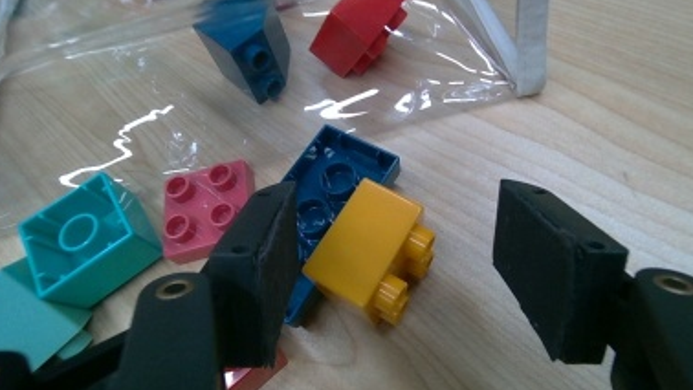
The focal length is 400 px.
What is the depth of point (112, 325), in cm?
13.5
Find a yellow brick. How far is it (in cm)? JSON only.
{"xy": [365, 244], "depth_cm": 10.2}
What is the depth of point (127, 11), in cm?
21.9
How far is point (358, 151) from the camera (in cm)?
14.3
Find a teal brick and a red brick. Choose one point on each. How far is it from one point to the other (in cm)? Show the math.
Teal brick: pixel (87, 240), depth ≈ 12.7 cm
Red brick: pixel (360, 22), depth ≈ 14.4 cm
Gap in the image plane ≈ 11.7 cm
Depth gap = 14.4 − 12.7 = 1.7 cm
Straight-line distance = √(gap in the image plane² + depth gap²) = √(11.7² + 1.7²) = 11.8 cm
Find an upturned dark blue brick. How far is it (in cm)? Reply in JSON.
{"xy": [336, 176], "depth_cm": 14.1}
